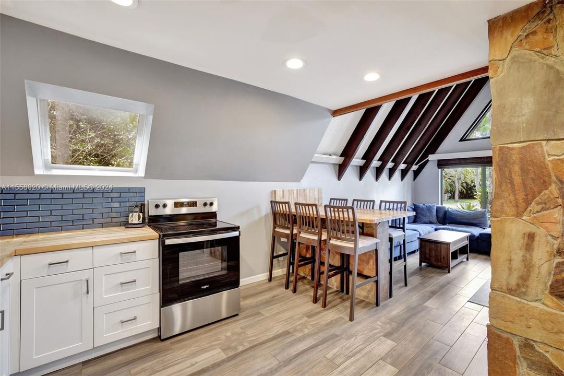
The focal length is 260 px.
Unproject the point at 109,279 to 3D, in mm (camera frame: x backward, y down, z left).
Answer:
(-2023, 713, 1341)

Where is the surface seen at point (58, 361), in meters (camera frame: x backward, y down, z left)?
(-1.87, 1.25, 1.61)

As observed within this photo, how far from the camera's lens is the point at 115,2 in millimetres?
1520

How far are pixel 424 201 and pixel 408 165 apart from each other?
3.79ft

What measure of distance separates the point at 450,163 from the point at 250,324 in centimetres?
616

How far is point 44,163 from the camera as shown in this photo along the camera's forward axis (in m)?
2.39

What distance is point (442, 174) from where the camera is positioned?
22.1ft

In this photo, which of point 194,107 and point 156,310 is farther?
point 194,107

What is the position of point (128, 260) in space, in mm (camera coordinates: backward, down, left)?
(-2104, 585, 1242)

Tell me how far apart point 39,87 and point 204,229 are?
1.71 metres

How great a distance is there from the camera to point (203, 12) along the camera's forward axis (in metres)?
1.61

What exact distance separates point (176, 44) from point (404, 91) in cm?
239

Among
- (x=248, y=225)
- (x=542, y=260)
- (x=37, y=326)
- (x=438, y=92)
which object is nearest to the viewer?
(x=542, y=260)

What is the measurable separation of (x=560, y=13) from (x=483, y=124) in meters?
5.39

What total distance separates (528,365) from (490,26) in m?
2.07

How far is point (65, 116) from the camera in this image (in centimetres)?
235

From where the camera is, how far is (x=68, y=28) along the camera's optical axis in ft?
5.98

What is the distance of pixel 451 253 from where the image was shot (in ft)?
14.7

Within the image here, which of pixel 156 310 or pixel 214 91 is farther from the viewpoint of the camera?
pixel 214 91

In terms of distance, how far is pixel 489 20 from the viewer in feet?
5.50

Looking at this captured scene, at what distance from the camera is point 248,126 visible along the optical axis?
3.12 metres

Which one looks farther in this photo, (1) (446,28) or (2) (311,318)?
(2) (311,318)

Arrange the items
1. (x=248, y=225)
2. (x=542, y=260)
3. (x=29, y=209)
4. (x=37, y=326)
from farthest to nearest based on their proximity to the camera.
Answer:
(x=248, y=225), (x=29, y=209), (x=37, y=326), (x=542, y=260)
